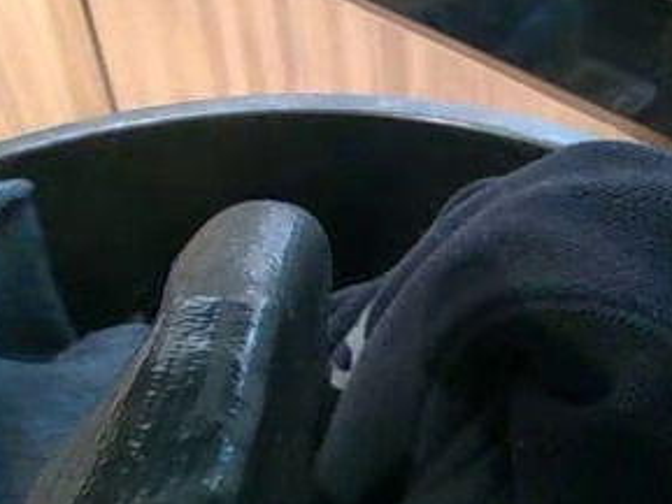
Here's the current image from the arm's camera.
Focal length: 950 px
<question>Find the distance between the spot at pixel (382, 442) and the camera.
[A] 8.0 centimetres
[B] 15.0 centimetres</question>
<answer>B</answer>
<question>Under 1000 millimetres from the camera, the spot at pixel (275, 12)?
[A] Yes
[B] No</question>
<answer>A</answer>
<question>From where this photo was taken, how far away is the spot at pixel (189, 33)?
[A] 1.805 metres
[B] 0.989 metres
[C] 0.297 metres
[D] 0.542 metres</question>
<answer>B</answer>
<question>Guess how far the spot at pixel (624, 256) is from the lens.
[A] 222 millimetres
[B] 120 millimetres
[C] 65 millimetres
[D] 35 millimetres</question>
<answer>B</answer>
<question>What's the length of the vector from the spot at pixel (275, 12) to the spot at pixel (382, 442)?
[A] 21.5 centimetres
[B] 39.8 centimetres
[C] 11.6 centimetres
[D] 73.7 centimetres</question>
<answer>D</answer>
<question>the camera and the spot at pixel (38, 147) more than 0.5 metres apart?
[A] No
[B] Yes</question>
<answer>A</answer>
